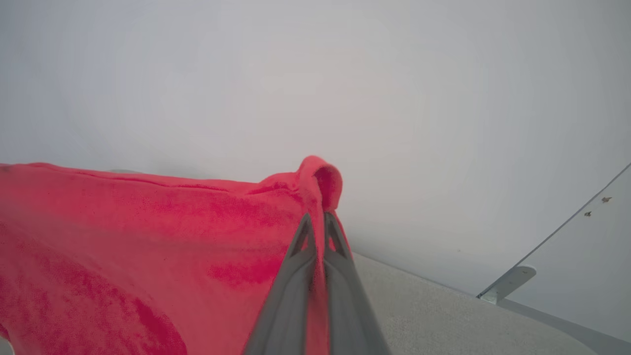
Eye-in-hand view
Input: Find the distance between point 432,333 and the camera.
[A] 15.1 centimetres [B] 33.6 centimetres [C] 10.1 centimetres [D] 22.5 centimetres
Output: [B]
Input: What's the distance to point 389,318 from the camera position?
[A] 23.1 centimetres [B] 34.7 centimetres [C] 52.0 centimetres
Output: [B]
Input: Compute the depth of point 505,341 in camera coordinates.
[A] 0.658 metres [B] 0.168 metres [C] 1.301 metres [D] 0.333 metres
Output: [D]
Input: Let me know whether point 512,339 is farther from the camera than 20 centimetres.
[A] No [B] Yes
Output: [B]
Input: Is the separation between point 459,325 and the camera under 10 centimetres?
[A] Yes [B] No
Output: [B]
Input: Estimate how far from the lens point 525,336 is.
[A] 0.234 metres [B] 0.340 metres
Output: [B]
